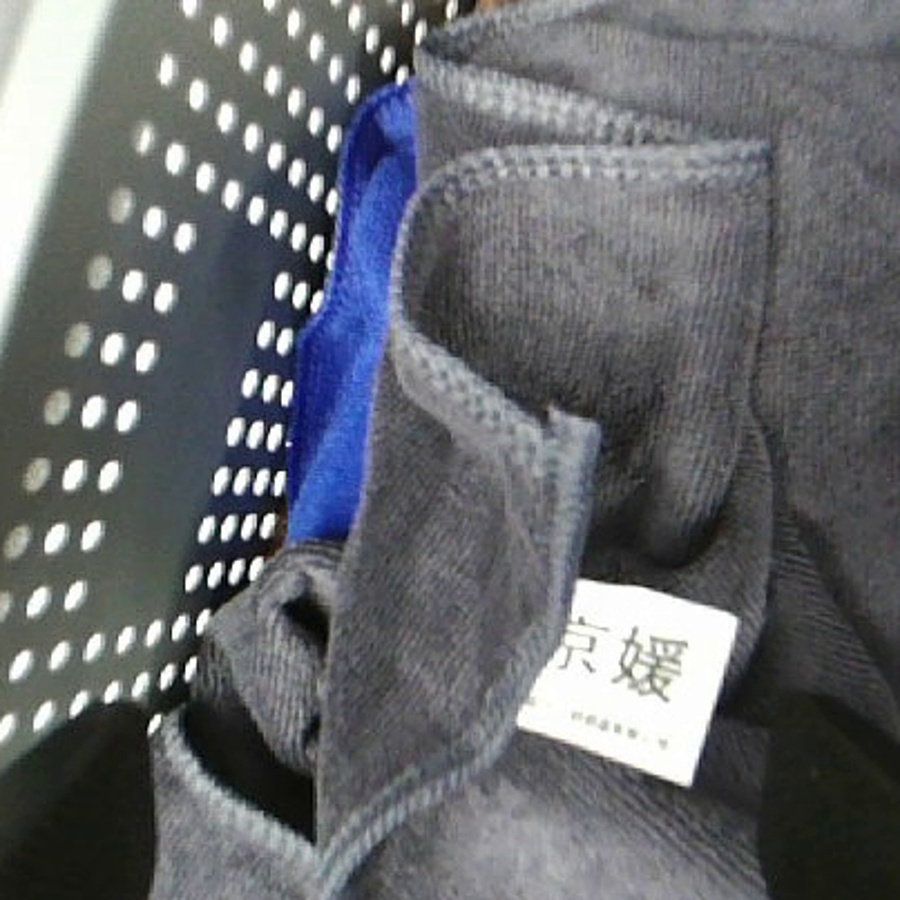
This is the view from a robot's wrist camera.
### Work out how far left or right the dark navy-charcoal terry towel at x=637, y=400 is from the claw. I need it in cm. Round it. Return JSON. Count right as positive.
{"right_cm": 3}

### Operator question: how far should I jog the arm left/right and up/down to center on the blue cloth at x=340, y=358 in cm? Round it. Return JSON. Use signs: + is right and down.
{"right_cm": -2, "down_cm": -2}

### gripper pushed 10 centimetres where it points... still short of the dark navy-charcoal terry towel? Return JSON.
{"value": false}

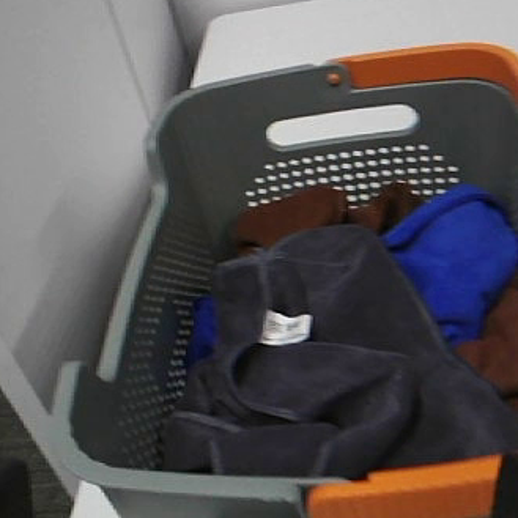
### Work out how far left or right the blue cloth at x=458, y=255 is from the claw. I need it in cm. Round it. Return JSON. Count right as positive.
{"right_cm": 14}

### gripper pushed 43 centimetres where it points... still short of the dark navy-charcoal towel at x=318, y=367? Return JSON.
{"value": false}

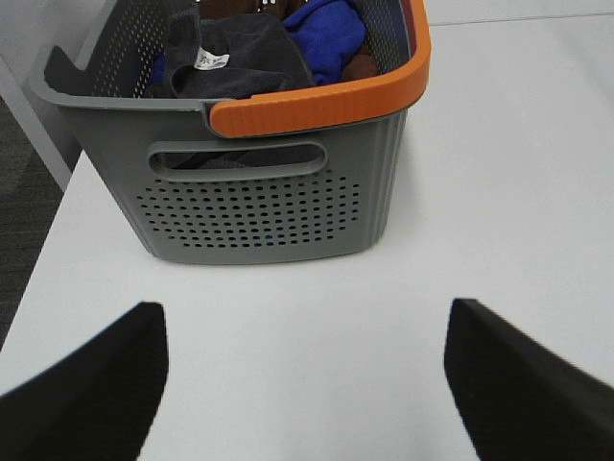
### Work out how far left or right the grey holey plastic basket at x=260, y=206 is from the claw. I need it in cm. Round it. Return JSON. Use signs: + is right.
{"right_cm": -3}

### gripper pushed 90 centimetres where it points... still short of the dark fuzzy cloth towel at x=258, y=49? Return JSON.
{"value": false}

